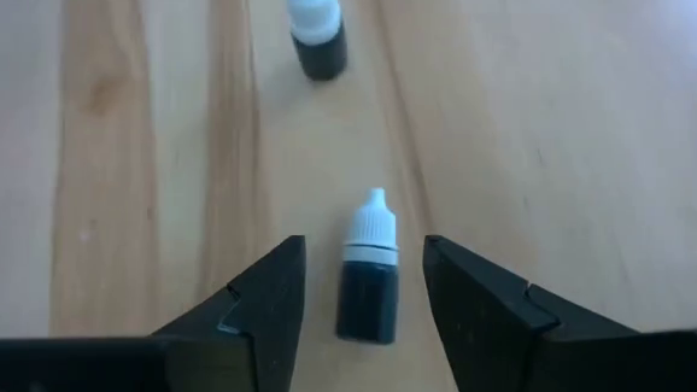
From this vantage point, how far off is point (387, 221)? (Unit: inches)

About 5.1 inches

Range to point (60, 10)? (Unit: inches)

About 6.9 inches

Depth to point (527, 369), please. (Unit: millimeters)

About 65 millimeters

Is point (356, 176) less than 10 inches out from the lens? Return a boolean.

True

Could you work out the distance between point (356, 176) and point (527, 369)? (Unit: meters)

About 0.092 meters

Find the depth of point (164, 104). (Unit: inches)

About 6.3 inches

